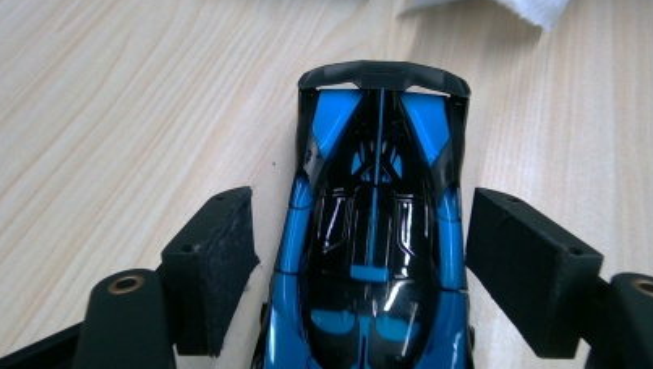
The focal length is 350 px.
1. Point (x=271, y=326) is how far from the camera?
8.9 cm or so.
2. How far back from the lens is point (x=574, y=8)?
Close to 20.0 cm.
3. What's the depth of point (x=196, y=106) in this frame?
About 18.6 cm.
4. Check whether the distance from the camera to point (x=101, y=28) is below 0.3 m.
Yes
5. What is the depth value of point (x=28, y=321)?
Around 14.0 cm.
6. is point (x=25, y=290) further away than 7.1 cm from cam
Yes
